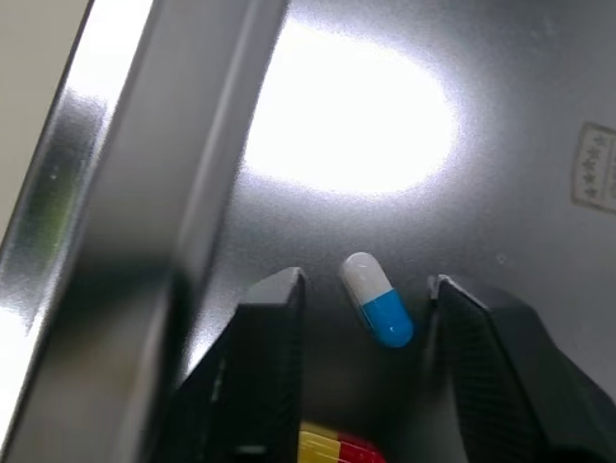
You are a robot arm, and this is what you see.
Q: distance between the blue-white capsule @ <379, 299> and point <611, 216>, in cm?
5.8 centimetres.
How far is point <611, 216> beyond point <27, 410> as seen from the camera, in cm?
2.9 centimetres.
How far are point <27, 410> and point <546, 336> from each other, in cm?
8.2 centimetres.
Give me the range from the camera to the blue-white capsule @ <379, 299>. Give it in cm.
10.5 centimetres.
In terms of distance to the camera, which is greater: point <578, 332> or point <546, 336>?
Point <578, 332>.
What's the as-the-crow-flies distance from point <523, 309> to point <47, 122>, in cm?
8.5 centimetres.
